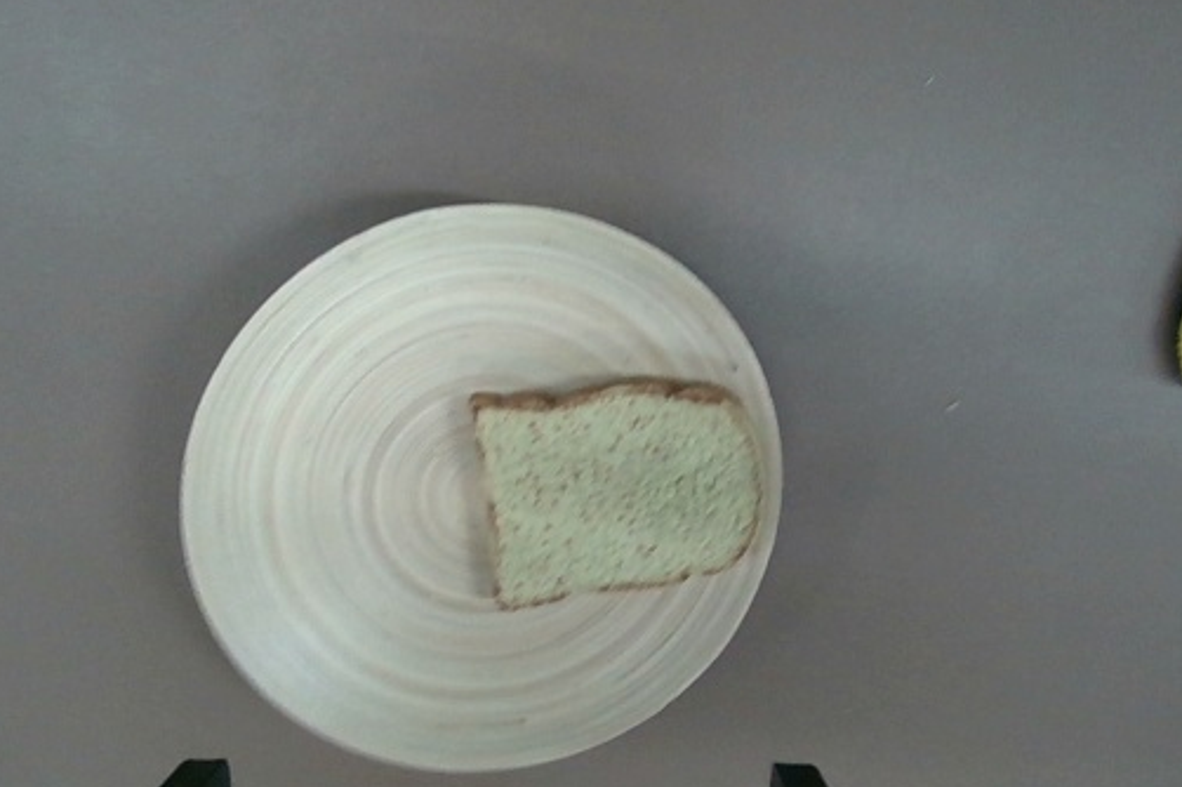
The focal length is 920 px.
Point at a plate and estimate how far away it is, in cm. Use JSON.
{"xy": [340, 484], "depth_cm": 46.9}
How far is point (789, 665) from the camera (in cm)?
57.8
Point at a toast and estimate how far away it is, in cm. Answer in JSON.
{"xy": [615, 488], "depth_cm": 47.8}
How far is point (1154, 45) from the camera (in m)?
0.49
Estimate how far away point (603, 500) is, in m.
0.48
